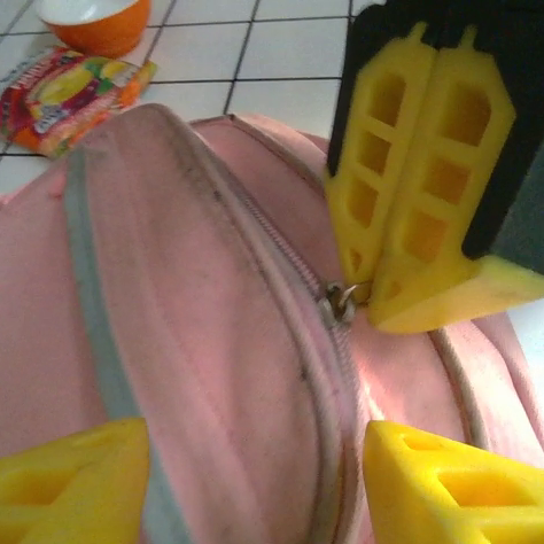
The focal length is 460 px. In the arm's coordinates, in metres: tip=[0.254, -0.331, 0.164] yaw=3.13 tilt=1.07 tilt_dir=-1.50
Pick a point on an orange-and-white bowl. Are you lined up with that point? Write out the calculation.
Orange-and-white bowl: at (98, 28)
Spot straight below the gripper: (261, 456)
Error right in the picture ≈ -0.158 m
Error up in the picture ≈ 0.399 m
Picture right, in the arm's axes = (cos(yaw), sin(yaw)) = (cos(3.13), sin(3.13)) = (-1.000, 0.012)
Picture up, in the arm's axes = (-sin(yaw), cos(yaw)) = (-0.012, -1.000)
Move = error right × picture right + error up × picture up = -0.158 × (-1.000, 0.012) + 0.399 × (-0.012, -1.000) = (0.153, -0.401) m
Goal = tip + move = (0.254, -0.331) + (0.153, -0.401) = (0.407, -0.732) m
Distance to move = √(0.153² + (-0.401)²) = 0.429 m
Lined up (within 0.02 m)? 0.429 ≥ 0.02, so no
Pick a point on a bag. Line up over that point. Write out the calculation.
Bag: at (149, 281)
Spot straight below the gripper: (261, 456)
Error right in the picture ≈ -0.033 m
Error up in the picture ≈ 0.050 m
Picture right, in the arm's axes = (cos(yaw), sin(yaw)) = (cos(3.13), sin(3.13)) = (-1.000, 0.012)
Picture up, in the arm's axes = (-sin(yaw), cos(yaw)) = (-0.012, -1.000)
Move = error right × picture right + error up × picture up = -0.033 × (-1.000, 0.012) + 0.050 × (-0.012, -1.000) = (0.032, -0.050) m
Goal = tip + move = (0.254, -0.331) + (0.032, -0.050) = (0.286, -0.381) m
Distance to move = √(0.032² + (-0.050)²) = 0.059 m
Already lined up (within 0.02 m)? 0.059 ≥ 0.02, so no
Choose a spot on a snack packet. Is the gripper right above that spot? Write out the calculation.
Snack packet: at (62, 91)
Spot straight below the gripper: (261, 456)
Error right in the picture ≈ -0.184 m
Error up in the picture ≈ 0.331 m
Picture right, in the arm's axes = (cos(yaw), sin(yaw)) = (cos(3.13), sin(3.13)) = (-1.000, 0.012)
Picture up, in the arm's axes = (-sin(yaw), cos(yaw)) = (-0.012, -1.000)
Move = error right × picture right + error up × picture up = -0.184 × (-1.000, 0.012) + 0.331 × (-0.012, -1.000) = (0.180, -0.333) m
Goal = tip + move = (0.254, -0.331) + (0.180, -0.333) = (0.434, -0.664) m
Distance to move = √(0.180² + (-0.333)²) = 0.379 m
Lined up (within 0.02 m)? 0.379 ≥ 0.02, so no
